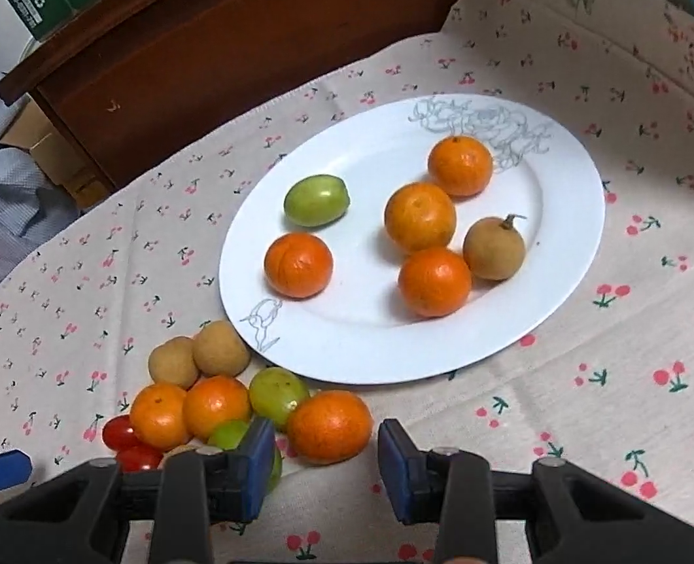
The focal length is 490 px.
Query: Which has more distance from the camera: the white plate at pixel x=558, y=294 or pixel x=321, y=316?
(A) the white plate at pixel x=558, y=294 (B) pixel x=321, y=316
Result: (B) pixel x=321, y=316
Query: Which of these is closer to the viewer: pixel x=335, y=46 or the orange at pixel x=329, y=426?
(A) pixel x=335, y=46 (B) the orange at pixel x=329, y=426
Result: (B) the orange at pixel x=329, y=426
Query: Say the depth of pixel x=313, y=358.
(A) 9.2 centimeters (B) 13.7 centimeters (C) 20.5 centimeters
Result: (C) 20.5 centimeters
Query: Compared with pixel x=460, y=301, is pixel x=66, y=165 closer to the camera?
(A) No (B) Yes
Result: (A) No
